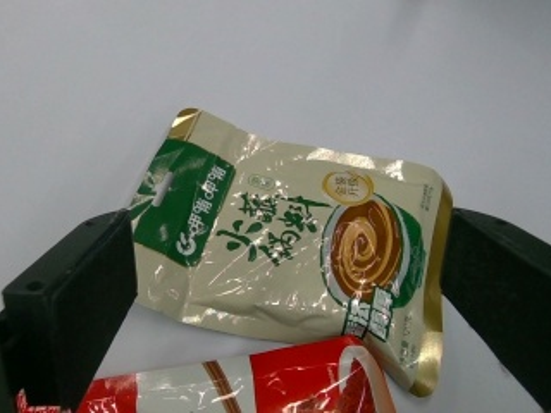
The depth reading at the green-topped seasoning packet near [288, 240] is 21.0 cm.
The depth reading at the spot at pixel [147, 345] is 19.3 cm.
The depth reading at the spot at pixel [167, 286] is 19.6 cm.
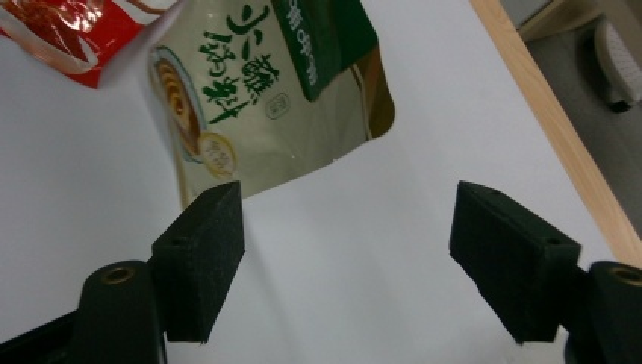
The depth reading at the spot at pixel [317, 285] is 24.2 cm.
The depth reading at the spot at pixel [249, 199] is 24.5 cm.
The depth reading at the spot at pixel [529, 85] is 41.9 cm.
